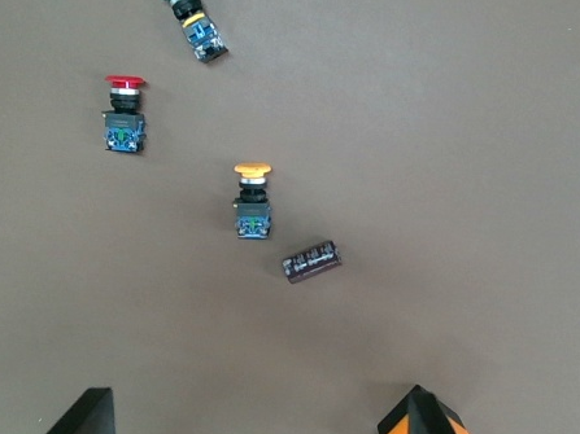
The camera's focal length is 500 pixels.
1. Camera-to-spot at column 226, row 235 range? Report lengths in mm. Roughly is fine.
Roughly 571 mm.
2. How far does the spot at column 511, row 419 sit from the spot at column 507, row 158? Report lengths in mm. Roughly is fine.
Best guess: 319 mm.
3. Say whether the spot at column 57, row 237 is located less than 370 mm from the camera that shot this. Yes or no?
No.
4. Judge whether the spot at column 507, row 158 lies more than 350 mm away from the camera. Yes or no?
Yes.
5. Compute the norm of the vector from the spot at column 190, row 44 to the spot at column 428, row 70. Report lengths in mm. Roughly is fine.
Just about 254 mm.
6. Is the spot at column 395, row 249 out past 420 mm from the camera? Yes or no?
Yes.
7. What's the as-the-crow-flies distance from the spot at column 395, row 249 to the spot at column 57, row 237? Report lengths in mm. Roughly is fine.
It comes to 386 mm.
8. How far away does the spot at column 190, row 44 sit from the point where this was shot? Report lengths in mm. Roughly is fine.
533 mm, roughly.
